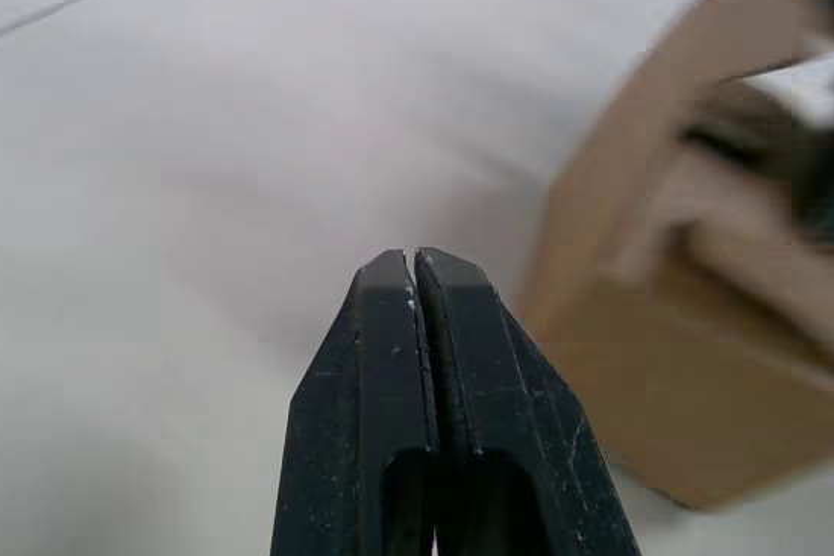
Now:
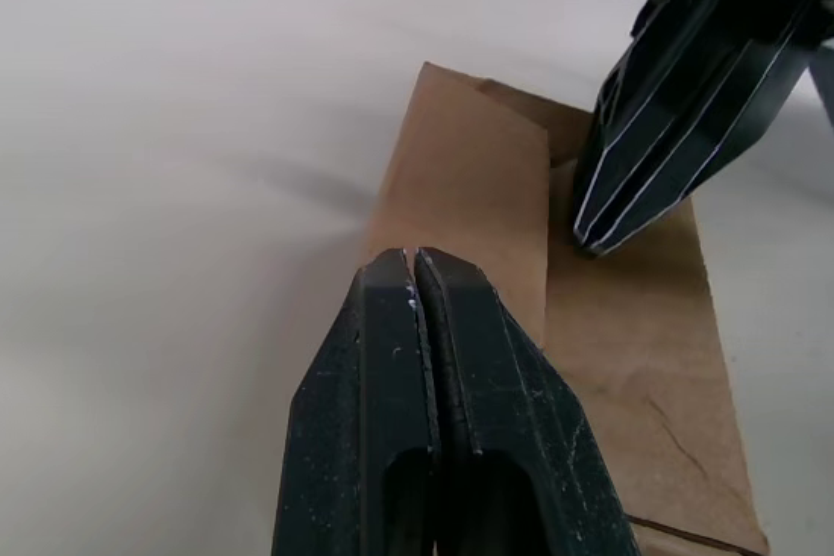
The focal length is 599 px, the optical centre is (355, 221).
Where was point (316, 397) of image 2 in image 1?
on the gripper
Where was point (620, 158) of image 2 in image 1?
moved
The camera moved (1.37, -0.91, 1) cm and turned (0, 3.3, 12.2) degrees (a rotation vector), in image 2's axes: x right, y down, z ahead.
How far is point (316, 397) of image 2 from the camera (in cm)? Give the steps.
Match in image 1: it moves with the camera, so can't triangulate
Depth: about 6.3 cm
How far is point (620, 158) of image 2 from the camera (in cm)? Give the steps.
Match in image 1: it moved, so can't triangulate
Depth: about 12.3 cm
